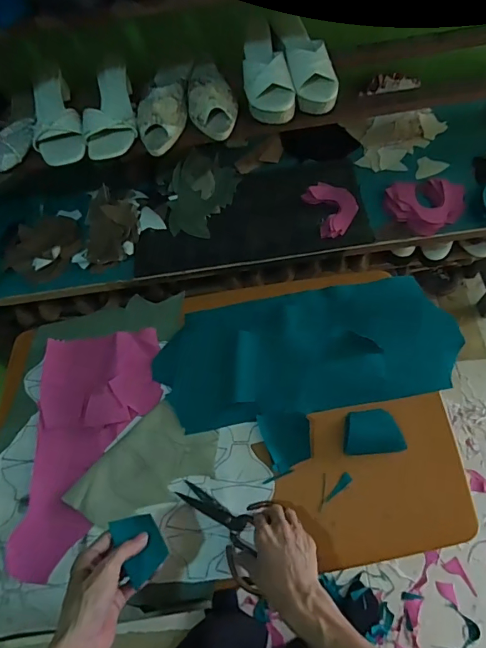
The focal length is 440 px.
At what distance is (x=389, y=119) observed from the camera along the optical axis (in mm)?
1084

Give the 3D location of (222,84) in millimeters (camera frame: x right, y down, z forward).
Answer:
(-38, -436, 797)

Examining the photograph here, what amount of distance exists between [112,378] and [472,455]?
1.120 m

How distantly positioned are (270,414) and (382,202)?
0.607 meters

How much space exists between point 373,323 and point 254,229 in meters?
0.387

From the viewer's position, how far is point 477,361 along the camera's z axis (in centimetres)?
143.5

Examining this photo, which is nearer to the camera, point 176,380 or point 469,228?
point 176,380

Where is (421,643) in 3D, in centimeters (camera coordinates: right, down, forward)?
(46.7, 83.8, 114.9)

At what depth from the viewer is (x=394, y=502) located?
2.128 feet

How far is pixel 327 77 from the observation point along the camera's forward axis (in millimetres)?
779

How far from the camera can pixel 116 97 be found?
0.811 metres

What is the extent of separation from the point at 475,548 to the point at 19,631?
1144mm

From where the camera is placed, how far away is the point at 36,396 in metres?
0.777

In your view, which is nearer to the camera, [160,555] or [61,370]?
[160,555]

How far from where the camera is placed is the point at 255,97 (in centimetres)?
77.9

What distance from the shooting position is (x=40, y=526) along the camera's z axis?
26.05 inches

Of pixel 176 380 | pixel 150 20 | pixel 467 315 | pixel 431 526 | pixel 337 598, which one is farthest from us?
pixel 467 315

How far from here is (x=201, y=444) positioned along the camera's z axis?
70.7 cm

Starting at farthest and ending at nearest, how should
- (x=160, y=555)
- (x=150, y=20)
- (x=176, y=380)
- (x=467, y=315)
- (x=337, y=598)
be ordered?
(x=467, y=315), (x=337, y=598), (x=150, y=20), (x=176, y=380), (x=160, y=555)

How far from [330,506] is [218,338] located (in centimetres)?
32.5

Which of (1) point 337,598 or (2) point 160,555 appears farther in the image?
(1) point 337,598

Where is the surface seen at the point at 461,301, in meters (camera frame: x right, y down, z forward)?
(0.799, -0.082, 1.600)

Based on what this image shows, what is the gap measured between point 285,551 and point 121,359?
0.423 metres
